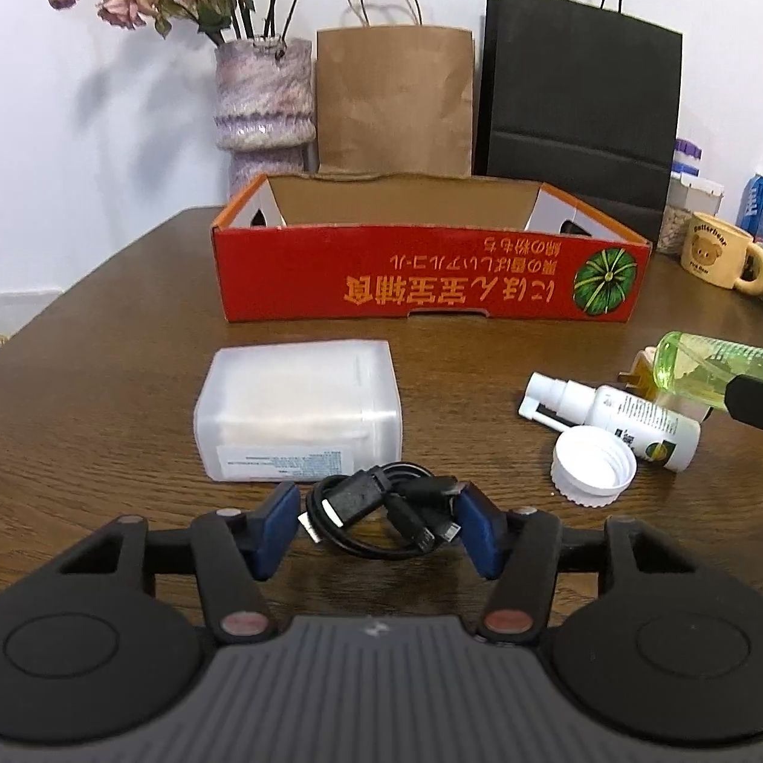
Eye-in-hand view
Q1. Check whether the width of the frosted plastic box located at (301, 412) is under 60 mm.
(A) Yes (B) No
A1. (B) No

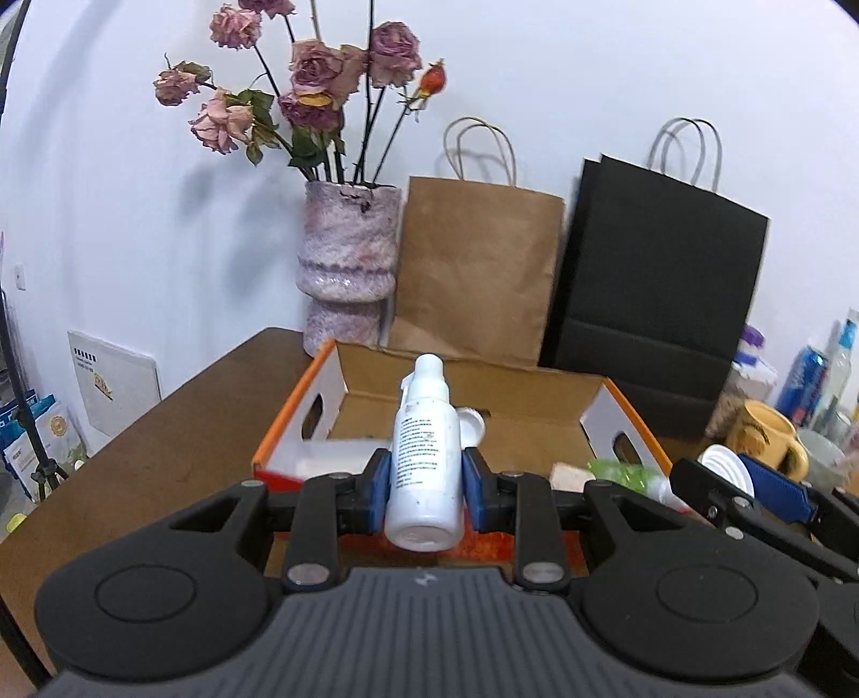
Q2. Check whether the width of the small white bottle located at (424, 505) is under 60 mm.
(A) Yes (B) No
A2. (A) Yes

